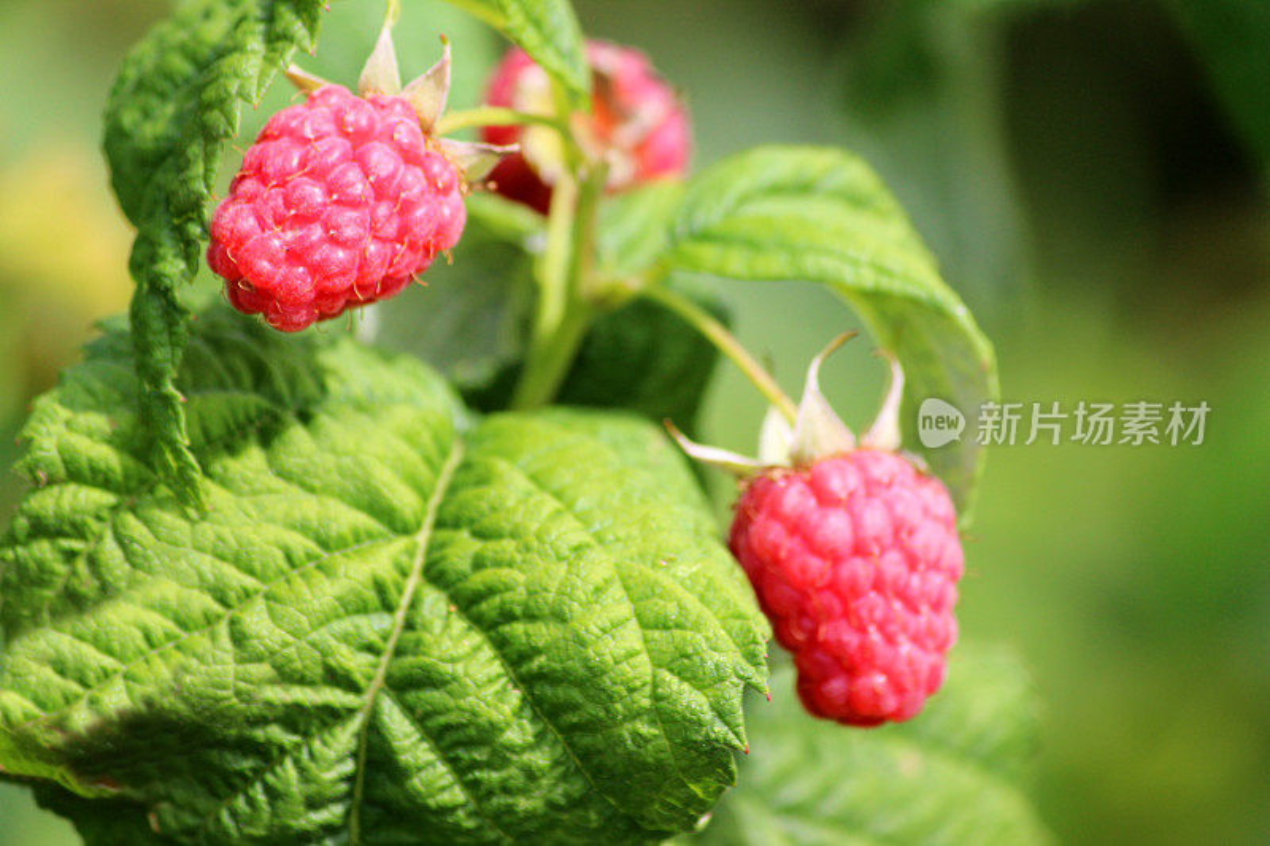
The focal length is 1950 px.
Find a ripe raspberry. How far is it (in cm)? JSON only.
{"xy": [848, 553], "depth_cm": 15.5}
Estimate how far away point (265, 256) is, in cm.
13.8
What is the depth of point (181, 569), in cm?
14.6
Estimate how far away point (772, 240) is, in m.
0.168
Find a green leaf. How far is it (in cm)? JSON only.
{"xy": [853, 264], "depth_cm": 16.3}
